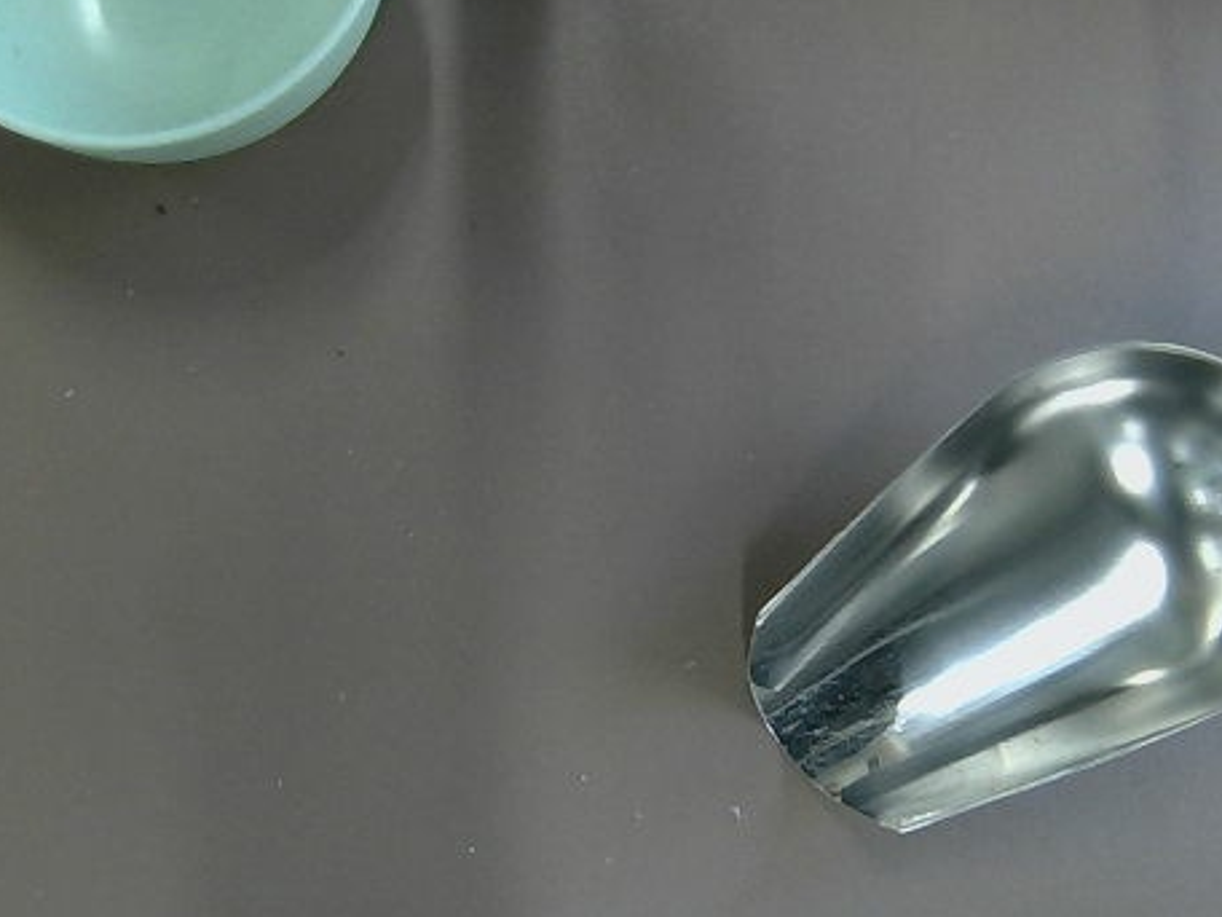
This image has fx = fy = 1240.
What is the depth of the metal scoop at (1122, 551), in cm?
31.9
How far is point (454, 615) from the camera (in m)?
0.350
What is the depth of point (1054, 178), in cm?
34.6
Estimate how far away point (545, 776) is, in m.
0.349
